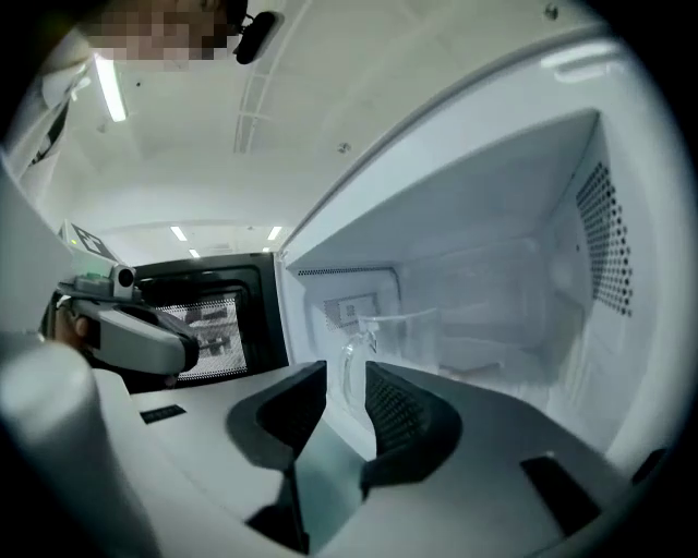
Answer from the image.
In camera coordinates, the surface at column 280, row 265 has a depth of 9.2 inches.
